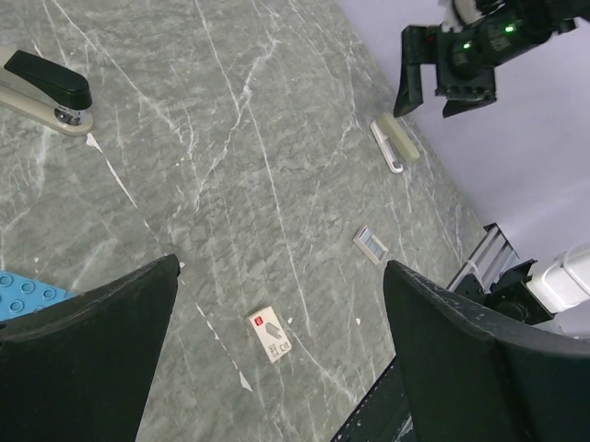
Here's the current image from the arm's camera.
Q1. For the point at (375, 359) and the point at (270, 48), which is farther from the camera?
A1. the point at (270, 48)

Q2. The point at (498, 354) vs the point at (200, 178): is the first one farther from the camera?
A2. nope

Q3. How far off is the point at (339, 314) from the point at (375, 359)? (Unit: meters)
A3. approximately 0.079 m

